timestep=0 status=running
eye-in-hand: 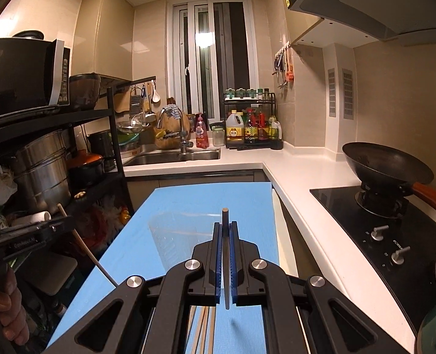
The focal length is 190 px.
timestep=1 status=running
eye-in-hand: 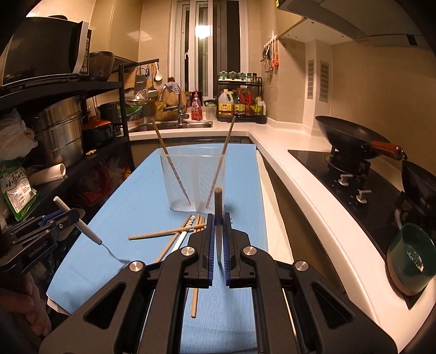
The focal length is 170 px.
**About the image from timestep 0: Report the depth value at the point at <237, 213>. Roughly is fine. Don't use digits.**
sixty-one centimetres

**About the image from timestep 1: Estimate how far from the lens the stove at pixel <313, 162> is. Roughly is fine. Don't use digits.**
fifty-six centimetres

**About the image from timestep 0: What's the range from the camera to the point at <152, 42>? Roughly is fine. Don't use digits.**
one hundred twenty-six centimetres

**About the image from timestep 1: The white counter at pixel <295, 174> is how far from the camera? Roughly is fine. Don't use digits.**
forty-eight centimetres

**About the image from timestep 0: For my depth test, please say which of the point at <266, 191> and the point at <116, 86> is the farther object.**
the point at <116, 86>

